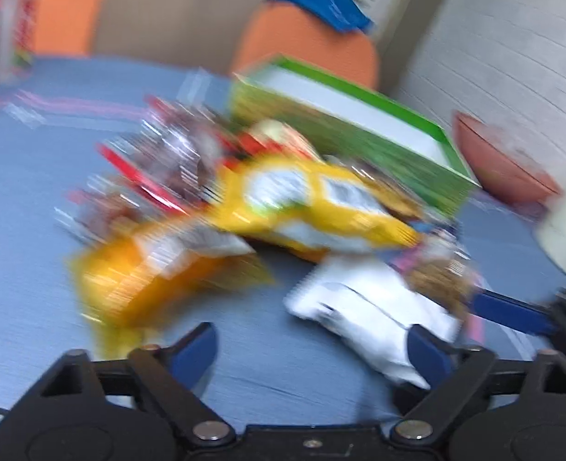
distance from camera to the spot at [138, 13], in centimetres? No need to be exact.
Approx. 63 centimetres.

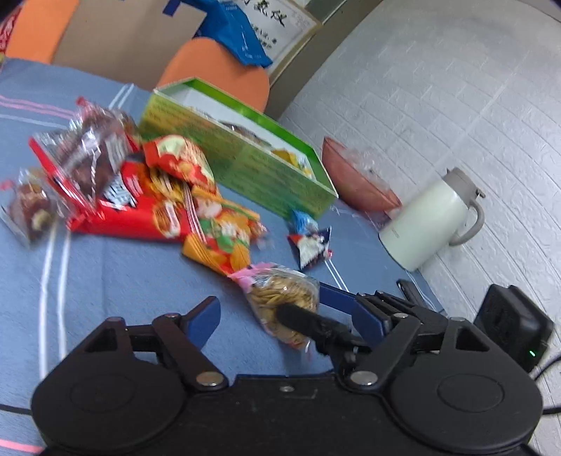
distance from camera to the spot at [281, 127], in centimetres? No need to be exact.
Approx. 45 centimetres.

